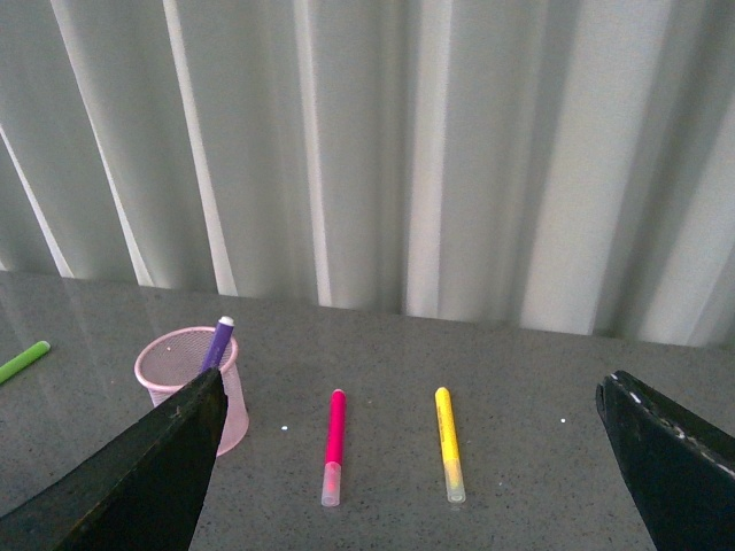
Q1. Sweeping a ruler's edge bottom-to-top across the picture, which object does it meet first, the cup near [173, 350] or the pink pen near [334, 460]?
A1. The pink pen.

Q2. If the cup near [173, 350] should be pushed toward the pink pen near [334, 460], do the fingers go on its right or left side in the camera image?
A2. Left.

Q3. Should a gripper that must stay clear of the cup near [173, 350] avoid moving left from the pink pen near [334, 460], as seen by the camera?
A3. Yes.

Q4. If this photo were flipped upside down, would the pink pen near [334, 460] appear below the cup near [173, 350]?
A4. No.

